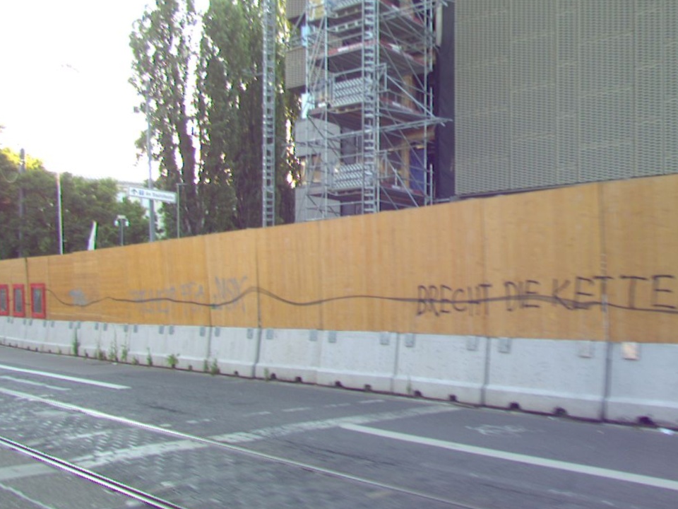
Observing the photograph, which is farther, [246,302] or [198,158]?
[198,158]

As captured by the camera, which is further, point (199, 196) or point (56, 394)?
point (199, 196)

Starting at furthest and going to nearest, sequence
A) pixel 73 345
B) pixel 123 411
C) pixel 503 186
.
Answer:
1. pixel 503 186
2. pixel 73 345
3. pixel 123 411

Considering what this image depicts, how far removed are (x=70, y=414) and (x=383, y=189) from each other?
16924 mm

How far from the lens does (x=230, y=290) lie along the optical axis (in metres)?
15.6

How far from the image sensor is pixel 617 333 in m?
8.53

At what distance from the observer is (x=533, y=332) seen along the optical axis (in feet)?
31.2

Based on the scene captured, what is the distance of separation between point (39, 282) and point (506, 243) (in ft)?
62.7

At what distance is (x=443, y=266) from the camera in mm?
10868

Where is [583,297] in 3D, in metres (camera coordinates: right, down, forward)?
(3.20, 0.55, 8.86)

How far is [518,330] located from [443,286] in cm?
161

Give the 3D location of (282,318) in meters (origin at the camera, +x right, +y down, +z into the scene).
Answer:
(-1.07, 1.24, 14.27)

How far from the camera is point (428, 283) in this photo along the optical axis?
1112cm

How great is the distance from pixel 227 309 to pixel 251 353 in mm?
1341

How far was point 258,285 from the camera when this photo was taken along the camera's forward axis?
48.6 ft

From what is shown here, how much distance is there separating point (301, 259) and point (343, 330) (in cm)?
179

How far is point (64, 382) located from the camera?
1484cm

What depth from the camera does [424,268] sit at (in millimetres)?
11216

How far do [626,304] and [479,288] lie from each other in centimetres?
240

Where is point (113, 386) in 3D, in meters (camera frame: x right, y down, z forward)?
(-4.29, 2.50, 14.40)

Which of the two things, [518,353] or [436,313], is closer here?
[518,353]

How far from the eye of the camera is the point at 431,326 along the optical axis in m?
11.1

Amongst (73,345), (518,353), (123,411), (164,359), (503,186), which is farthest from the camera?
(503,186)
